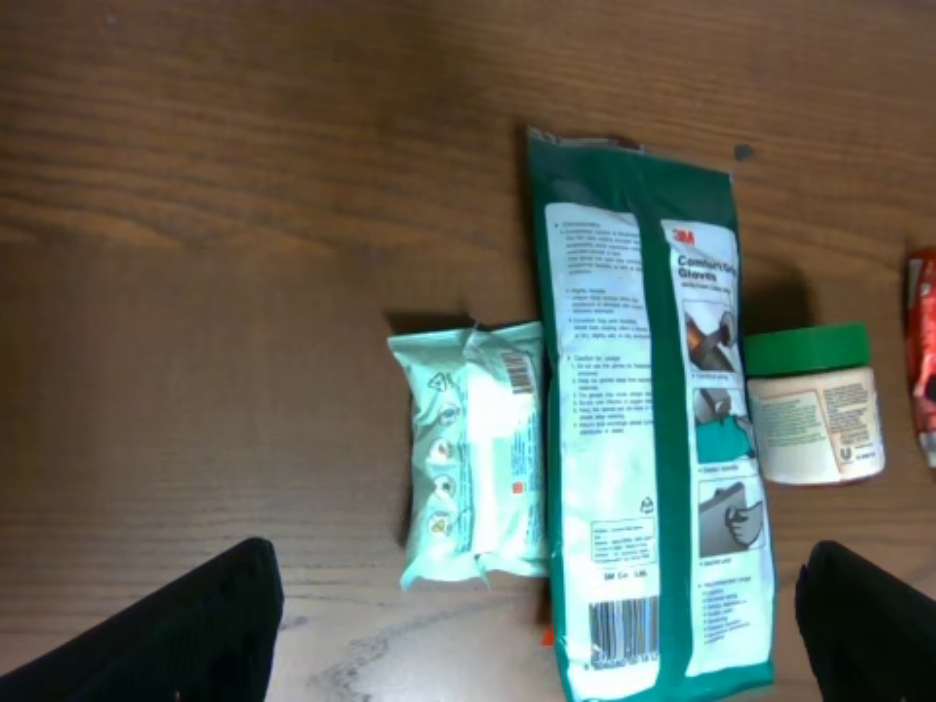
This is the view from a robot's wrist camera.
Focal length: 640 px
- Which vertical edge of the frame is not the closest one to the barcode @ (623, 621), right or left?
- Left
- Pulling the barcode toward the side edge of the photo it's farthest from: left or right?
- Left
